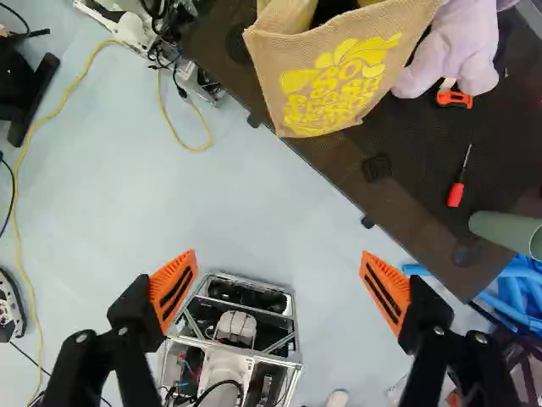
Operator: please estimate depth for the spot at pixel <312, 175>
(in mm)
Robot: Depth: 1182 millimetres.
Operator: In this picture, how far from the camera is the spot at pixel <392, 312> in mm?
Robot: It's about 130 millimetres away.
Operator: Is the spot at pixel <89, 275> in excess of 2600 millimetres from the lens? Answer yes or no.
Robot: no
